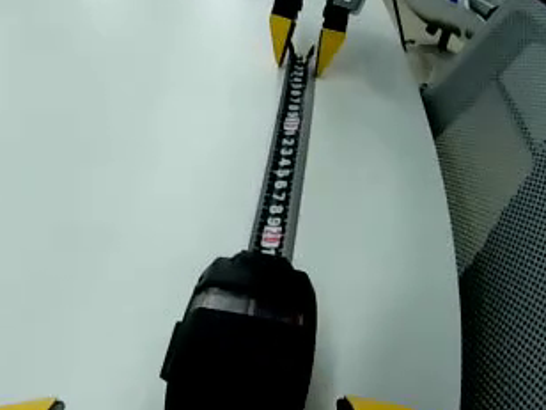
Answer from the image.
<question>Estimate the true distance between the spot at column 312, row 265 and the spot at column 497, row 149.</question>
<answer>186 mm.</answer>
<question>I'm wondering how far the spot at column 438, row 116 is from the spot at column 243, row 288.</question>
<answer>312 mm.</answer>
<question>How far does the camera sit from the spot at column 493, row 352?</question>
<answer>202 mm.</answer>
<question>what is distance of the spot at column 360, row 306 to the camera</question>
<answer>206 mm.</answer>
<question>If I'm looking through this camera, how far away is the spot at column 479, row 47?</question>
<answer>282 mm.</answer>
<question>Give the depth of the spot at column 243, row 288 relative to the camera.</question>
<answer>110 mm.</answer>
